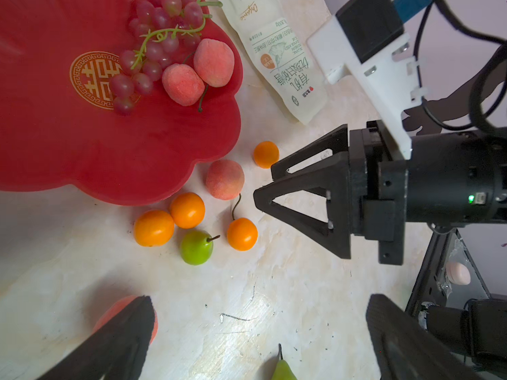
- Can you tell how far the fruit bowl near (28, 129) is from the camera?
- 17.6 cm, roughly.
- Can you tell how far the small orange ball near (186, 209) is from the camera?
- 21.0 cm, roughly.
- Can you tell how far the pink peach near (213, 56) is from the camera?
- 22.3 cm, roughly.
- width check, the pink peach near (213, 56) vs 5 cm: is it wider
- No.
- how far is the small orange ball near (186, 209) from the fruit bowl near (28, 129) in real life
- About 13.2 cm, straight-line.
